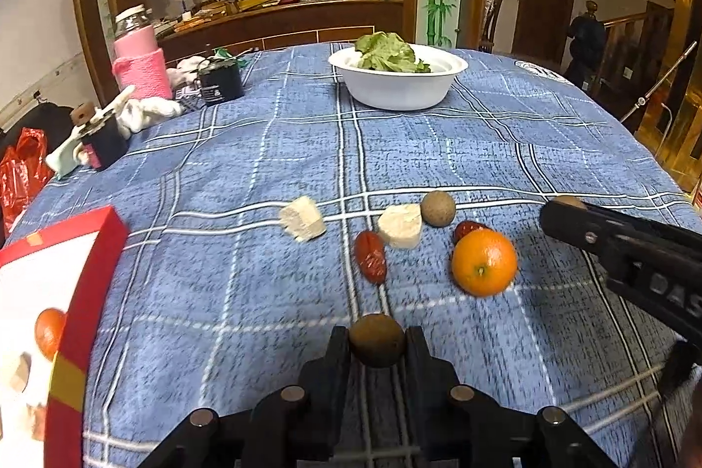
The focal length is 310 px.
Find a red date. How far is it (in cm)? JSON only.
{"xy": [370, 256], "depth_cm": 15.8}
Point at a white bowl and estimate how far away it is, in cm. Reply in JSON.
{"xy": [384, 90], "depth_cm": 26.6}
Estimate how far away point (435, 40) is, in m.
1.033
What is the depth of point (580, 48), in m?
1.923
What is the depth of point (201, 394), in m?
0.110
